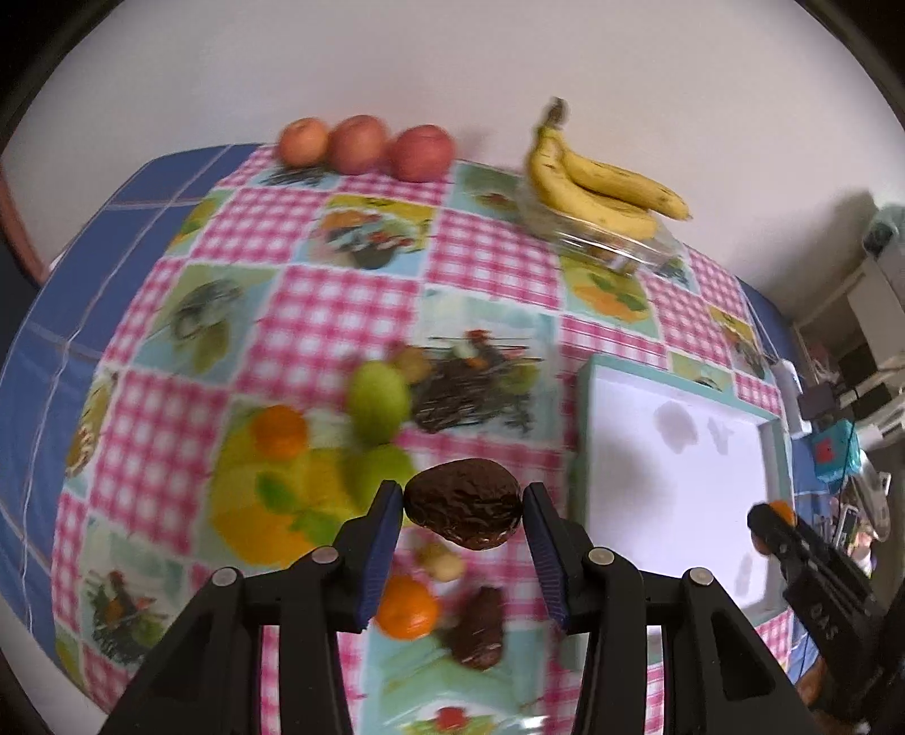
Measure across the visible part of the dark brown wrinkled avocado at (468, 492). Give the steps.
Physical size ≈ 3.1 cm
Edges: (444, 539), (486, 459)
Size in the image = √((486 - 444)² + (539 - 459)²) = 90 px
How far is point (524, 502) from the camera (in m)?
0.107
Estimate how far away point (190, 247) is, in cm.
24.2
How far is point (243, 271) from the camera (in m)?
0.242
